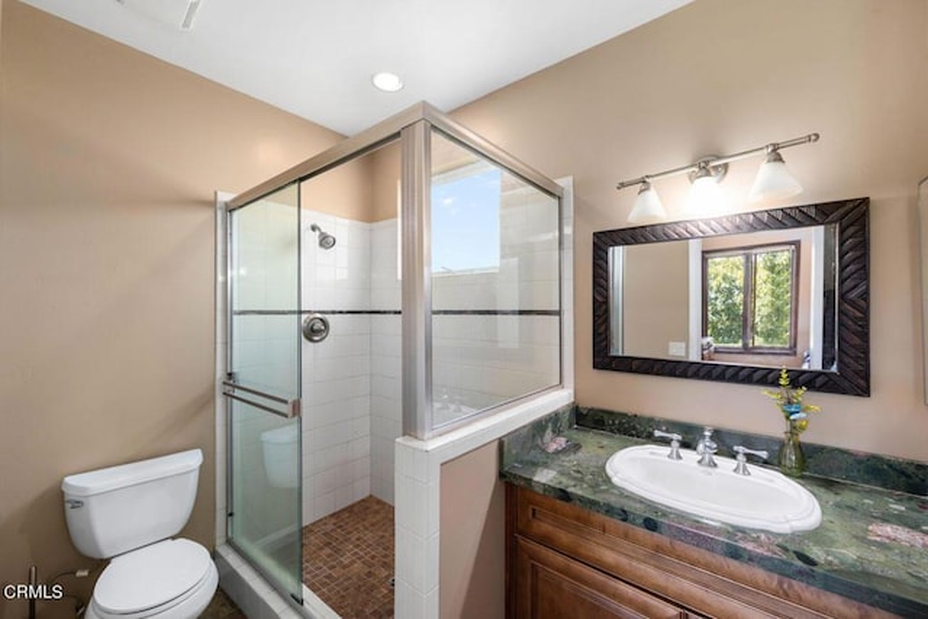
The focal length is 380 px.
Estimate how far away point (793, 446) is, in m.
1.312
